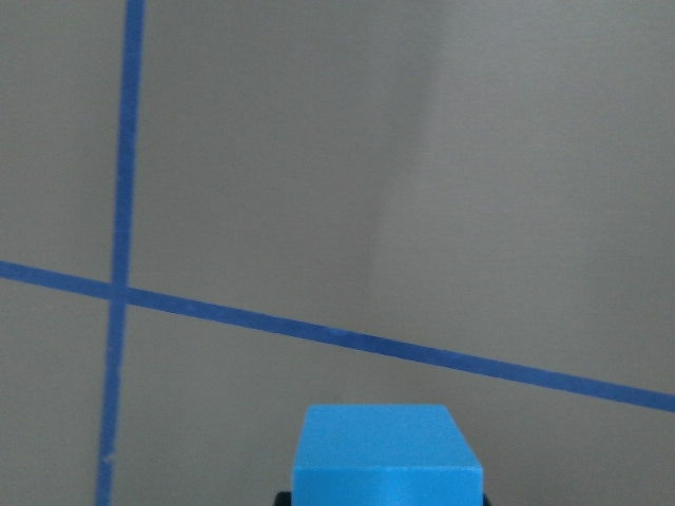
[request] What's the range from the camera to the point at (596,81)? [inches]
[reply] Around 9.6 in.
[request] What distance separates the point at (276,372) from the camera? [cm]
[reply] Around 28.2 cm.
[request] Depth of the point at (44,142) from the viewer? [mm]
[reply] Around 267 mm.
